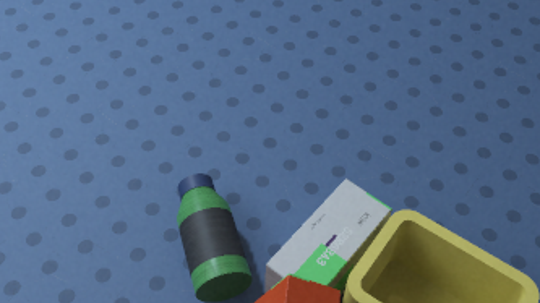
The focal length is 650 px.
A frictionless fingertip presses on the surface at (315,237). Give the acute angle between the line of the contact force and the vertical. approx. 0°
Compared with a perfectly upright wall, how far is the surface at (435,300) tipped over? approx. 90°
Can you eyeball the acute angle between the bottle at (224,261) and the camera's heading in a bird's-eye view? approx. 18°
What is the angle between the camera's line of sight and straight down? approx. 37°
